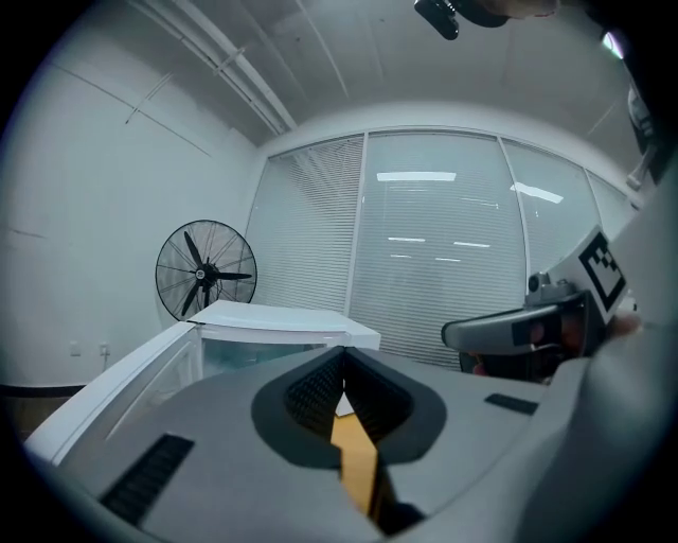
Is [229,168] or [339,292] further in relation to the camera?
[229,168]

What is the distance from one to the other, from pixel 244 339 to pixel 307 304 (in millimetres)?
772

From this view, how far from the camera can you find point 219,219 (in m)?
1.219

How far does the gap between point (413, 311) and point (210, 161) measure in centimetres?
201.4

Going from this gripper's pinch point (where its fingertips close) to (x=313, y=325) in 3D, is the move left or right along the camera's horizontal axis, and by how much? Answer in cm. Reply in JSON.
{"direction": "left", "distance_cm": 7.7}

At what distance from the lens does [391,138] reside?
1001mm

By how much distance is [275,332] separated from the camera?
301 mm

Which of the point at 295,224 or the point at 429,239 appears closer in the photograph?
the point at 429,239

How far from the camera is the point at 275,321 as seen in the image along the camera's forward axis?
0.355m

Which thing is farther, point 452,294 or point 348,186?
point 348,186

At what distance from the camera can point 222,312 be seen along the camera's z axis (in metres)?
0.334

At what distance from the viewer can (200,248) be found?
0.879 m

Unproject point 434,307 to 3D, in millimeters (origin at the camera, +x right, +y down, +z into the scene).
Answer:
(511, 195, 788)

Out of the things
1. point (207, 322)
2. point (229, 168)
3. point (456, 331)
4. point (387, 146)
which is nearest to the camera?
point (456, 331)

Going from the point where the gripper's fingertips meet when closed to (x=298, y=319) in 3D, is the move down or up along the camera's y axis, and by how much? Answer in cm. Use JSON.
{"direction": "down", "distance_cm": 7.7}

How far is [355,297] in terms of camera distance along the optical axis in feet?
3.062

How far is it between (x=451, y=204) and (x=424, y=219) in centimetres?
21.0

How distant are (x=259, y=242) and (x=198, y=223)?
499 millimetres

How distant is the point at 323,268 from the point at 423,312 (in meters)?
0.652

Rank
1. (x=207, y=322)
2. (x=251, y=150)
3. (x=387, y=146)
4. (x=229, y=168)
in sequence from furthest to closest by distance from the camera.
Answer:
(x=251, y=150) → (x=229, y=168) → (x=387, y=146) → (x=207, y=322)

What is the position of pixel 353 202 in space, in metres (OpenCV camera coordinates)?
(0.083, -0.466, 1.025)

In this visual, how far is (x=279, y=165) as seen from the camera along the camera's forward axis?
134.0 centimetres

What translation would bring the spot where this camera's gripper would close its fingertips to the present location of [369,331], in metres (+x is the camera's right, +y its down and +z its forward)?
(0.066, 0.105, 0.291)

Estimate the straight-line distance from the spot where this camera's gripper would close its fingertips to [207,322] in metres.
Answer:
0.292

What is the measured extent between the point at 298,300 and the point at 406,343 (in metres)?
0.730

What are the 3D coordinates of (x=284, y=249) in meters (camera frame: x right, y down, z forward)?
(-0.425, -0.162, 1.162)

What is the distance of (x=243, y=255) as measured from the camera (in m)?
1.019
